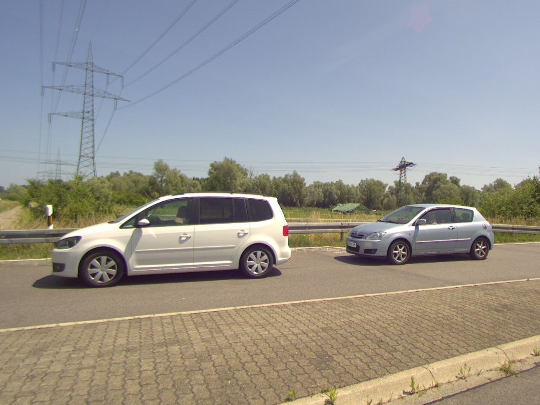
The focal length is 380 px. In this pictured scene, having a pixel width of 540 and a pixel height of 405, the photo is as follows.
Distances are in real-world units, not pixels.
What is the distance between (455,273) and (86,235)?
6981 mm

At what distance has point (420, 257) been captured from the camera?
961 cm

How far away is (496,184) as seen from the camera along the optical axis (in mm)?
27893

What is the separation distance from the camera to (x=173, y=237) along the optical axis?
7.14 meters

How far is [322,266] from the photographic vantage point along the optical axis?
28.0 feet

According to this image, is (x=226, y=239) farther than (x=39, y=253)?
No

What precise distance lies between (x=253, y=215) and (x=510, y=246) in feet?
28.7

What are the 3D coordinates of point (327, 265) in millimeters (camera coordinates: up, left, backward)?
(-1351, -1281, -8519)

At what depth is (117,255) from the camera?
699 cm

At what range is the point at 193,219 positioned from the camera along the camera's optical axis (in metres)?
7.31

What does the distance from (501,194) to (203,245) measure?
972 inches

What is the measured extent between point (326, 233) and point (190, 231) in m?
6.11

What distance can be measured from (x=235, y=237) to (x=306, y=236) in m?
4.92

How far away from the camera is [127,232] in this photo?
6992 millimetres

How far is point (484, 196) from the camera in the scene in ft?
88.6

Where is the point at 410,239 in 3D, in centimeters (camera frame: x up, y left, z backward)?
(-88, -346, -916)

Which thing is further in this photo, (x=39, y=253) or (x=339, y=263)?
(x=39, y=253)

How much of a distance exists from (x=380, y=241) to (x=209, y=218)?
162 inches

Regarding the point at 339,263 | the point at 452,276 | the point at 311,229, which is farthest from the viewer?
the point at 311,229

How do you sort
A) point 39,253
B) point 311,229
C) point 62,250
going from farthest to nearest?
point 311,229, point 39,253, point 62,250

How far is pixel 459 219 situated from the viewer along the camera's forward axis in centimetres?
961

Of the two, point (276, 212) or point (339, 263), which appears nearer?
point (276, 212)

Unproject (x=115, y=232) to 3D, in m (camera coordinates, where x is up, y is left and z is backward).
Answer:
(-0.48, 2.61, -6.93)
